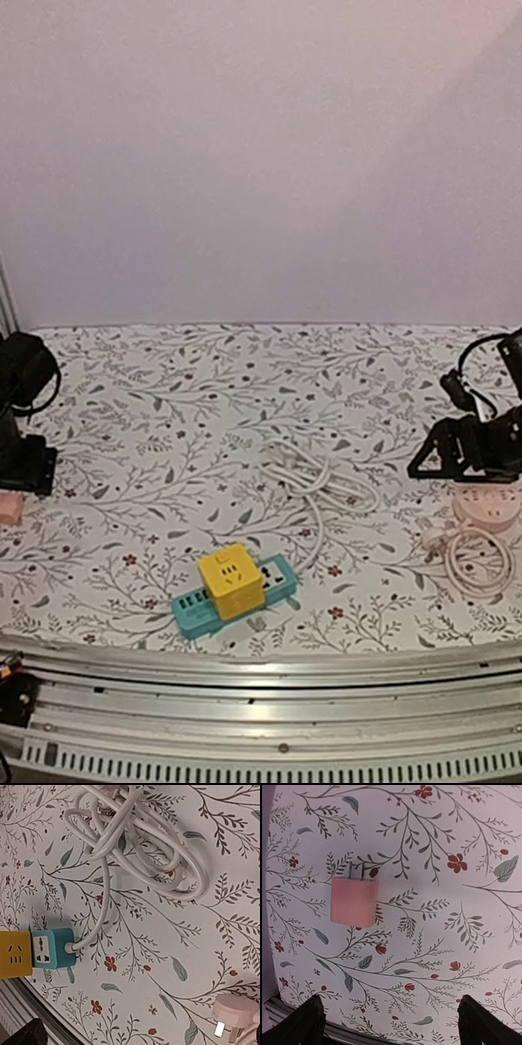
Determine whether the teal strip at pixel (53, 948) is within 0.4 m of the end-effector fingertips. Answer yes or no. Yes.
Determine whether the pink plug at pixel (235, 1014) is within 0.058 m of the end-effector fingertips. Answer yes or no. No.
